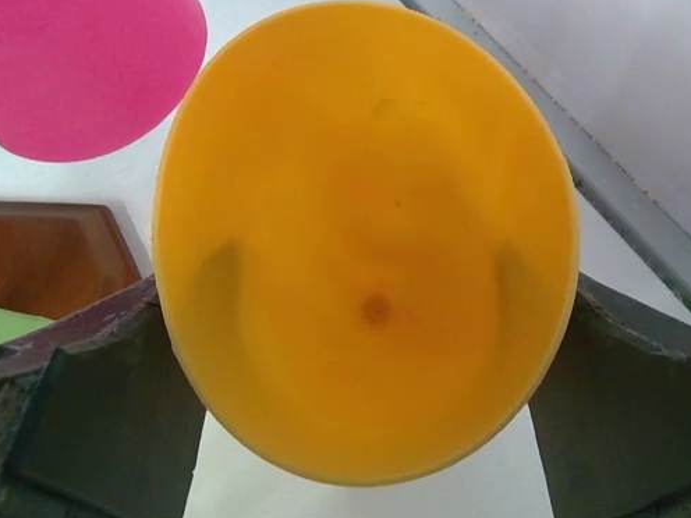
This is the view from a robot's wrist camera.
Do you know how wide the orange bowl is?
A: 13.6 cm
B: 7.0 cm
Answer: B
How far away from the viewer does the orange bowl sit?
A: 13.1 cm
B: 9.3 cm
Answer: A
